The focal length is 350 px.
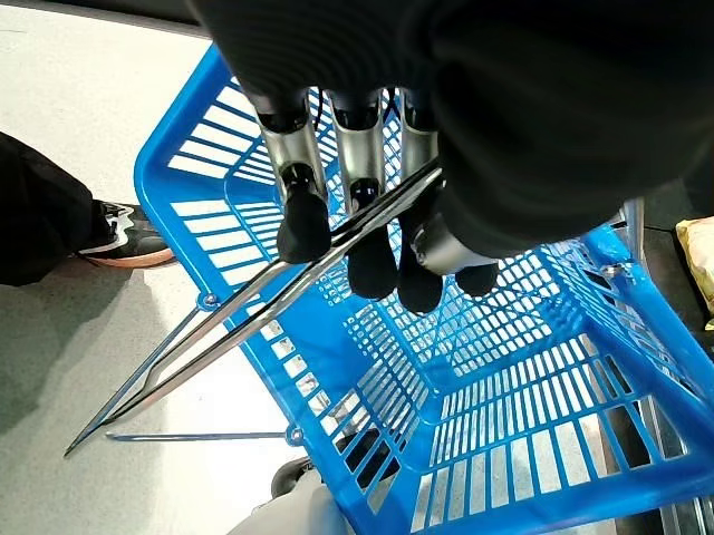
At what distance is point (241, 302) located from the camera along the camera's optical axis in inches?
6.32

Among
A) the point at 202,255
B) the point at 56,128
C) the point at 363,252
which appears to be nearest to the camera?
the point at 363,252

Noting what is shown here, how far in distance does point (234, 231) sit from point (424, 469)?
29.0 centimetres

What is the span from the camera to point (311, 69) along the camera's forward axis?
71mm

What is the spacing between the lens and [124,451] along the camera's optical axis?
0.676m

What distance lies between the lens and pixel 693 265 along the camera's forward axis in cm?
78.6

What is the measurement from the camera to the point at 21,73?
73.8 cm

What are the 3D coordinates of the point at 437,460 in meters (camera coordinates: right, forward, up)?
(0.073, 0.349, -0.173)

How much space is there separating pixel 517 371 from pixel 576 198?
0.383 metres

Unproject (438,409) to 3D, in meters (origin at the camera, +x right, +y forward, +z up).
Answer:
(0.091, 0.427, -0.149)

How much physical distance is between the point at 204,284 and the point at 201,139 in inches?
4.99

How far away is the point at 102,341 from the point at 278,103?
32.73 inches

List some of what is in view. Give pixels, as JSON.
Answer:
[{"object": "basket", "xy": [502, 424]}]

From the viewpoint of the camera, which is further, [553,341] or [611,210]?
[553,341]

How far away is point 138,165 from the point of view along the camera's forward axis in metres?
0.289

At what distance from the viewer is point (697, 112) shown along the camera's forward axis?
1.86 inches

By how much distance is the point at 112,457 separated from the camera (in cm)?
67.0
